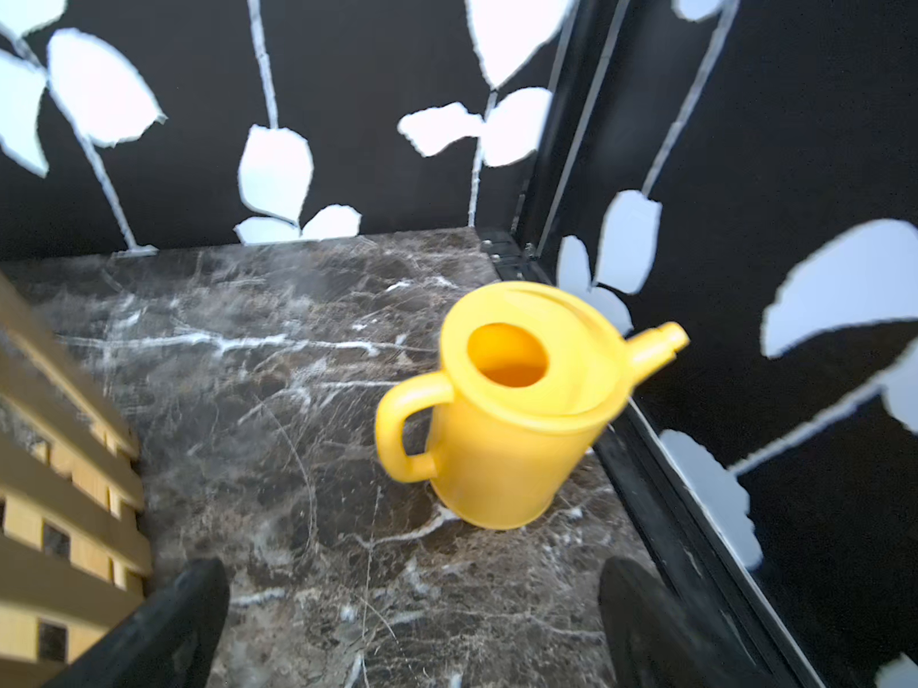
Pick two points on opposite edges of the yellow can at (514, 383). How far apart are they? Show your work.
True span ≈ 8.9 cm
Edge pixels: (443, 323), (588, 446)
Span in the image = √((588 - 443)² + (446 - 323)²) = 190 px
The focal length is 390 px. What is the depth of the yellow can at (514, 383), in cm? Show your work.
Depth = focal length · true span / span in the image = 390 · 8.9 / 190 = 18.3 cm
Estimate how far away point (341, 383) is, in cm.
32.4
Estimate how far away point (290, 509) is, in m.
0.257
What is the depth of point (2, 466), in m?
0.146
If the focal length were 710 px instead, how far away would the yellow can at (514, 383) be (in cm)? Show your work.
Depth = focal length · true span / span in the image = 710 · 8.9 / 190 = 33.3 cm
